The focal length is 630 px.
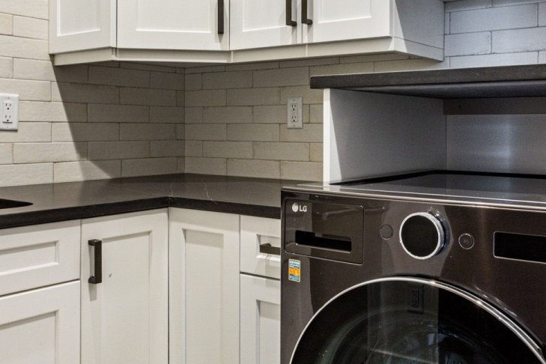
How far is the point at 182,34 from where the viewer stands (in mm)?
2086

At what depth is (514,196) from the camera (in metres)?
1.12

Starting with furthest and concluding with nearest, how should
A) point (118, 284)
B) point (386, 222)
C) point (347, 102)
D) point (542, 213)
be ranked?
point (118, 284) → point (347, 102) → point (386, 222) → point (542, 213)

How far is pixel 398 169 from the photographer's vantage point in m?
1.65

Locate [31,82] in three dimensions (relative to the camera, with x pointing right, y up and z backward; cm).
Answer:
(-82, 35, -227)

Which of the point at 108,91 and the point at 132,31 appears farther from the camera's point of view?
the point at 108,91

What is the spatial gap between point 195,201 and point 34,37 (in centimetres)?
92

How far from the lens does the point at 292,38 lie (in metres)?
1.92

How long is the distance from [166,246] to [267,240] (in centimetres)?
40

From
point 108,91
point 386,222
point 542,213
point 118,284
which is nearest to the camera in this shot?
point 542,213

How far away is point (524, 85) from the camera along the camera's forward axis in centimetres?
121

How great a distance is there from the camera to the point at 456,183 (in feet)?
4.70

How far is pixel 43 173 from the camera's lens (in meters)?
2.32

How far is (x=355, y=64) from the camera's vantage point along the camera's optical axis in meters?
2.11

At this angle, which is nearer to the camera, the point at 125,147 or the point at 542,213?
the point at 542,213

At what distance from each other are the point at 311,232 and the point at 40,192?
111 centimetres

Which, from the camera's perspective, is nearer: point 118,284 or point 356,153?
point 356,153

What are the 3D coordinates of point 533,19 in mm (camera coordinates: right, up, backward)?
(750, 466, -1714)

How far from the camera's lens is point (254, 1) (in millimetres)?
2005

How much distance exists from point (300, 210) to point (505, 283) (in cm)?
45

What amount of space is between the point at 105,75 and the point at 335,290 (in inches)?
60.4

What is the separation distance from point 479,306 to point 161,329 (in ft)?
3.75

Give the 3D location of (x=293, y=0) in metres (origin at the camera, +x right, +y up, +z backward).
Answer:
(0.07, 0.56, -1.89)
